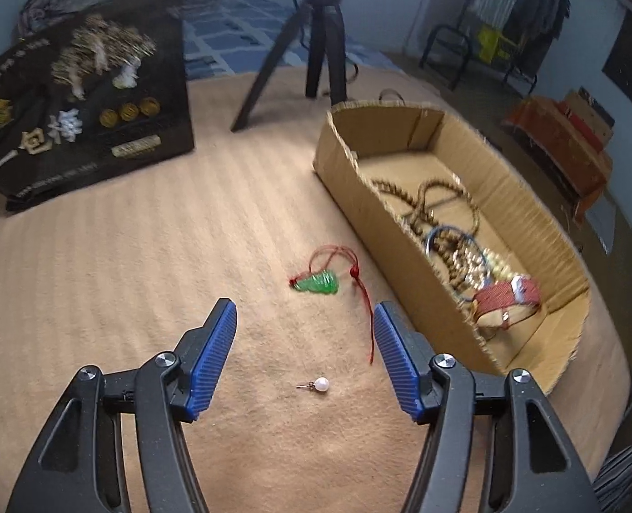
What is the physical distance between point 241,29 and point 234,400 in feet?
2.58

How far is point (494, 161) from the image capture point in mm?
240

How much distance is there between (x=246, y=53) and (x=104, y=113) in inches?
14.83

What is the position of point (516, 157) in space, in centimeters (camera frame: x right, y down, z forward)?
(106.2, -48.7, 112.2)

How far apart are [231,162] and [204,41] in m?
0.47

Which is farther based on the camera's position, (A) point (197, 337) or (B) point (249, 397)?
(B) point (249, 397)

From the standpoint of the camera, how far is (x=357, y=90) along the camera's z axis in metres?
0.37

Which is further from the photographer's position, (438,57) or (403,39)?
(438,57)

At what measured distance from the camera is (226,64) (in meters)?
0.38

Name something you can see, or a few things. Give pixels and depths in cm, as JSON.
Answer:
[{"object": "tan blanket", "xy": [119, 288], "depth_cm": 16.3}, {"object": "pearl earring", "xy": [318, 385], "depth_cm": 15.8}, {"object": "green pendant", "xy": [317, 284], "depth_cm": 19.7}]

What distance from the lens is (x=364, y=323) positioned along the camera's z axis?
18.9 centimetres

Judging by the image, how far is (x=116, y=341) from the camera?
0.14 m

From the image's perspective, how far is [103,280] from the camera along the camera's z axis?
0.16 m

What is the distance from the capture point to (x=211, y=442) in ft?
0.43

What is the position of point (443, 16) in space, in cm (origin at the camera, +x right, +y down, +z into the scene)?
(102.0, -180.3, 137.7)

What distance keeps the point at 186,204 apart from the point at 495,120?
72.11 inches

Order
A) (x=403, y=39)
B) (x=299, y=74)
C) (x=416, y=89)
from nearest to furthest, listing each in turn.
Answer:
(x=299, y=74) < (x=416, y=89) < (x=403, y=39)

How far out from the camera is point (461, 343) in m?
0.14
